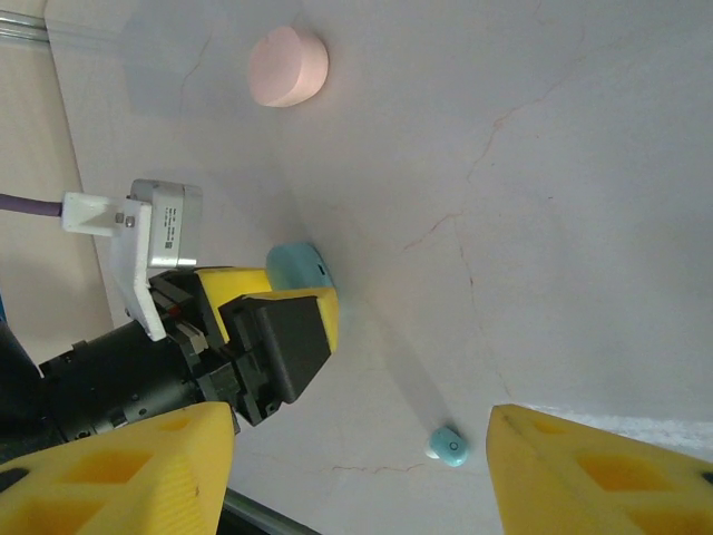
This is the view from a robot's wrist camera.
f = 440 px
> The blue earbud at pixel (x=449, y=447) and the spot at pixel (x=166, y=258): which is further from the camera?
The blue earbud at pixel (x=449, y=447).
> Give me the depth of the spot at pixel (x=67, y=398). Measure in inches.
Around 7.5 inches.
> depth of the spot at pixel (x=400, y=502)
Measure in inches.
Around 11.2 inches.
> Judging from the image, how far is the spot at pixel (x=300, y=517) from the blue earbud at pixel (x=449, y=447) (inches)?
Around 8.3 inches.
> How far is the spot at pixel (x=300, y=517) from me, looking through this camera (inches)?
Around 14.9 inches.
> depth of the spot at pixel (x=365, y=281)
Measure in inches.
Around 10.7 inches.
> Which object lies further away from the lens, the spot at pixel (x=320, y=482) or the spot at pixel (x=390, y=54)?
The spot at pixel (x=320, y=482).
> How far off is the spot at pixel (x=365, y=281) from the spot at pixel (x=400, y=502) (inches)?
Around 5.8 inches.
